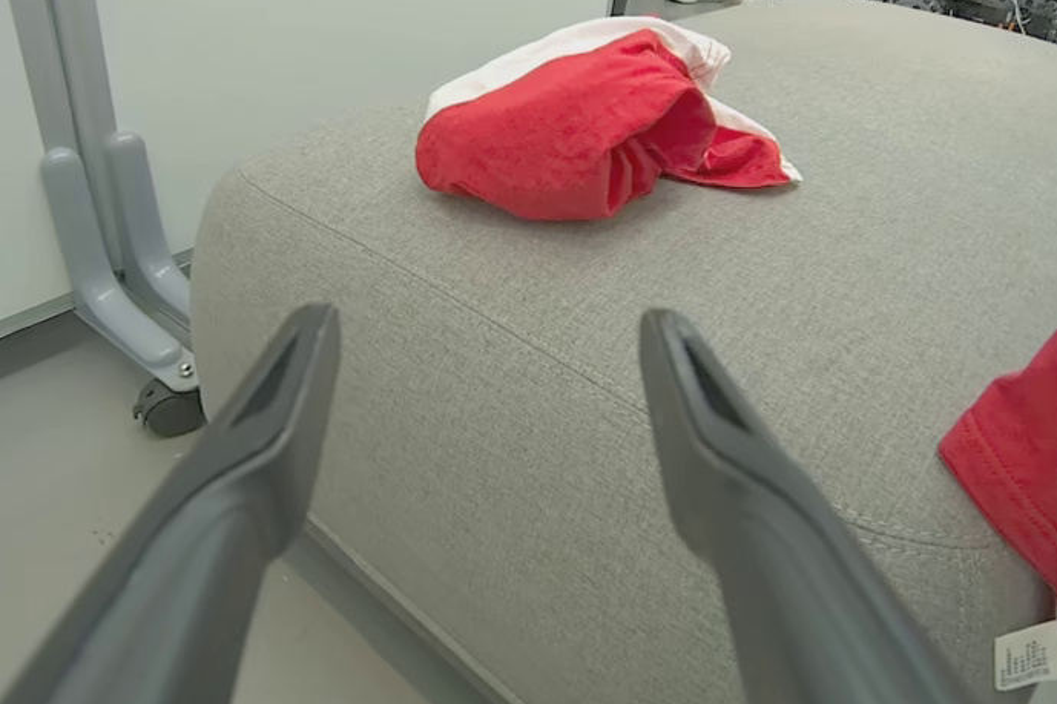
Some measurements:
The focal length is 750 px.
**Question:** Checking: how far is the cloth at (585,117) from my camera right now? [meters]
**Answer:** Around 0.376 meters.

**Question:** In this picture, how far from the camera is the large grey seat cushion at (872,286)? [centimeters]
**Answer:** Around 38.7 centimeters.

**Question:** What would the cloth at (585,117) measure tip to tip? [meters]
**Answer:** Around 0.162 meters.

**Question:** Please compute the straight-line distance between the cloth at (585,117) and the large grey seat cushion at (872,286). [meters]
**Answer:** Around 0.174 meters.

